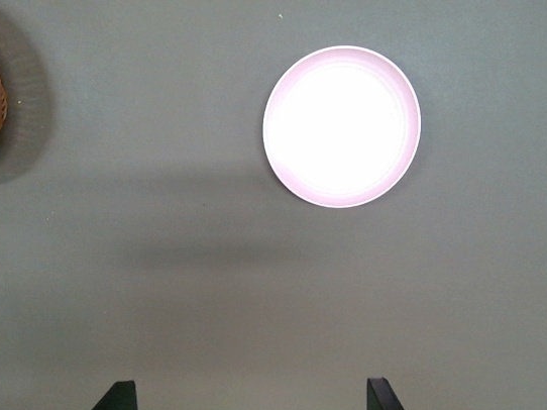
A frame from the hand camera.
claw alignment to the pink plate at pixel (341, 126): 9.6 cm to the right and 17.0 cm up.
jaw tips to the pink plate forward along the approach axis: 36.1 cm.
